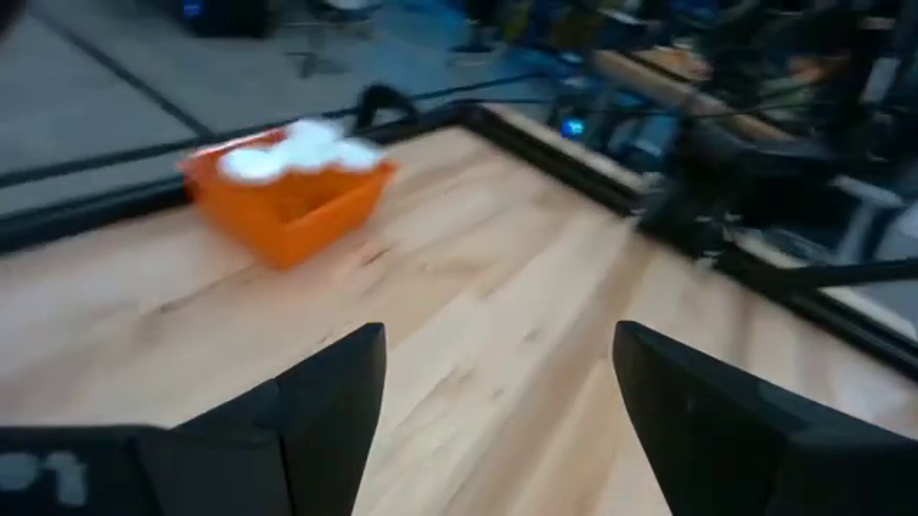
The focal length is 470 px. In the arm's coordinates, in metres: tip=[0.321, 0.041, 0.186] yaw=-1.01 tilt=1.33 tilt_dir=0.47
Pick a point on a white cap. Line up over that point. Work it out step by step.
White cap: at (250, 165)
Going straight down, the gripper lands: below the picture
Offset right in the picture ≈ -0.144 m
Offset up in the picture ≈ 0.258 m
Picture right, in the arm's axes = (cos(yaw), sin(yaw)) = (cos(-1.01), sin(-1.01)) = (0.532, -0.847)
Picture up, in the arm's axes = (-sin(yaw), cos(yaw)) = (0.847, 0.532)
Move = offset right × picture right + offset up × picture up = -0.144 × (0.532, -0.847) + 0.258 × (0.847, 0.532) = (0.142, 0.259) m
Target = tip + move = (0.321, 0.041) + (0.142, 0.259) = (0.463, 0.300) m
Distance to move = √(0.142² + 0.259²) = 0.295 m
Already lined up (within 0.02 m)? 0.295 ≥ 0.02, so no
